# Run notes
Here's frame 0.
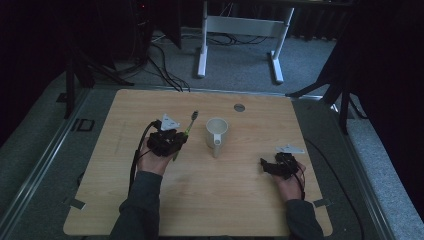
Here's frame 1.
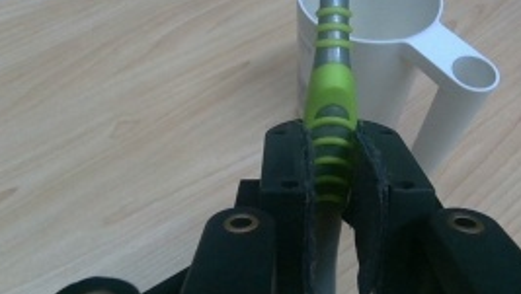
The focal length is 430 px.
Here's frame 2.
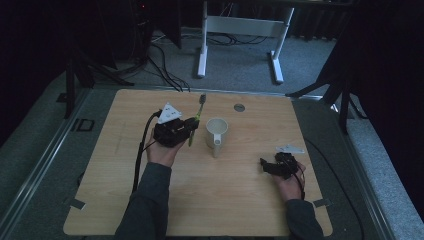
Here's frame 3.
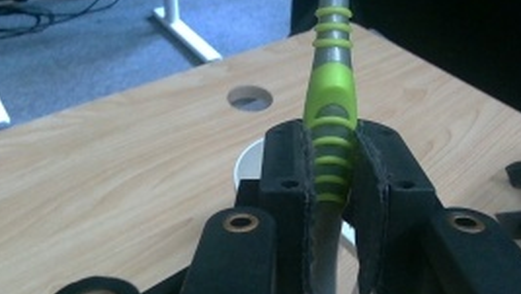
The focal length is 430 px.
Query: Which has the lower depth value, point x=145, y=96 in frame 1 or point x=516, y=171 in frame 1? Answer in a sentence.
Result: For point x=145, y=96 in frame 1 versus point x=516, y=171 in frame 1, closer to the camera is point x=516, y=171 in frame 1.
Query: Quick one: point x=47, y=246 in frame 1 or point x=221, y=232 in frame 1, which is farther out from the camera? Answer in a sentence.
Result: For point x=221, y=232 in frame 1 versus point x=47, y=246 in frame 1, the deeper object is point x=47, y=246 in frame 1.
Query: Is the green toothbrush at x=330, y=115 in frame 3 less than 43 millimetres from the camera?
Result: No
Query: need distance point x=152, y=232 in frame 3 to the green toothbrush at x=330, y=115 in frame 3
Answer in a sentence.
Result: Point x=152, y=232 in frame 3 and the green toothbrush at x=330, y=115 in frame 3 sit about 252 millimetres from each other.
